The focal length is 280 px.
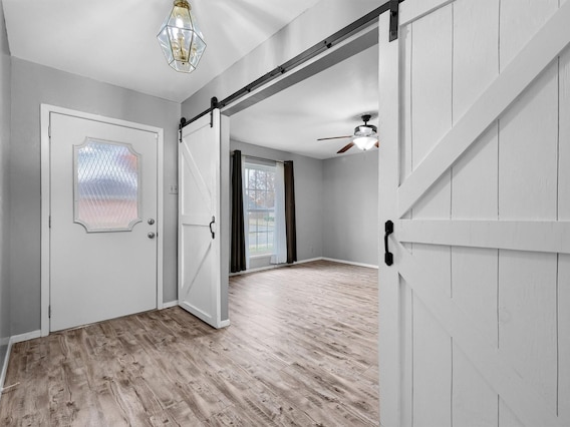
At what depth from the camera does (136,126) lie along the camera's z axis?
3.08 meters

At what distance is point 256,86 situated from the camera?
2.26 m

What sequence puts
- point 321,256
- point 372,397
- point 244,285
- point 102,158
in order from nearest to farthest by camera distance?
1. point 372,397
2. point 102,158
3. point 244,285
4. point 321,256

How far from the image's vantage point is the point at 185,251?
128 inches

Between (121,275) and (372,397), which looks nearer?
(372,397)

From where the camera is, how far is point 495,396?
3.31 ft

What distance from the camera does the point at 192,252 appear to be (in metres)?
3.14

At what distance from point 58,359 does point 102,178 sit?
5.42 feet

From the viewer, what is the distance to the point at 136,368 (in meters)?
2.03

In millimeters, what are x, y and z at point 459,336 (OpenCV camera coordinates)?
(697, 492, 1094)

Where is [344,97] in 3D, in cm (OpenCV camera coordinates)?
(71, -136, 324)

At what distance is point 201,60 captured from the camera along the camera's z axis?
8.26 feet

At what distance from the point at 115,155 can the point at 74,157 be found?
354mm

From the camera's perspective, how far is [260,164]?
18.4 ft

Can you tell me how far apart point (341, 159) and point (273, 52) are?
4482 millimetres

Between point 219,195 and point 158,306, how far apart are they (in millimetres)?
1571

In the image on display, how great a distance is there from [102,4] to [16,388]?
259 centimetres

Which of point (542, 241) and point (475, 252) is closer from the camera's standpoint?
point (542, 241)

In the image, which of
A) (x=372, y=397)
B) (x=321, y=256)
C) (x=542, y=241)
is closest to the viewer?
(x=542, y=241)

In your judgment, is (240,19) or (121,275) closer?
(240,19)

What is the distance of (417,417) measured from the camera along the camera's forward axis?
1.23 m

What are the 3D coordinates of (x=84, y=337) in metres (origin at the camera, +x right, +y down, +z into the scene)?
(-1.81, 1.12, 2.53)

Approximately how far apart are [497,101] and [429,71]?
1.07 feet
